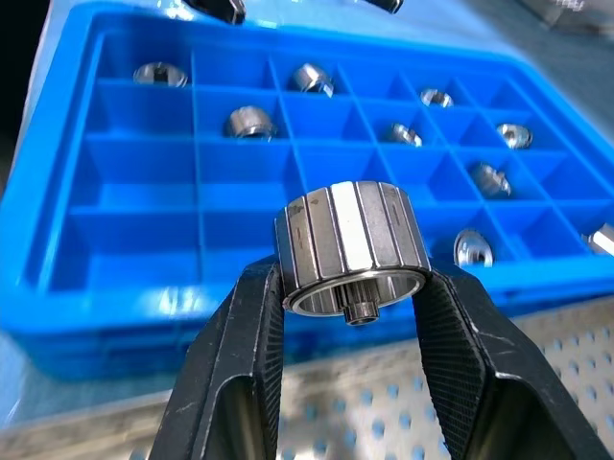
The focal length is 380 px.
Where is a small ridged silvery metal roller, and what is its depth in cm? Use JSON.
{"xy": [352, 253], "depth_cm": 8.0}
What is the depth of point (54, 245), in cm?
12.8
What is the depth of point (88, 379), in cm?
14.6
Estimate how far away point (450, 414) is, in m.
0.072
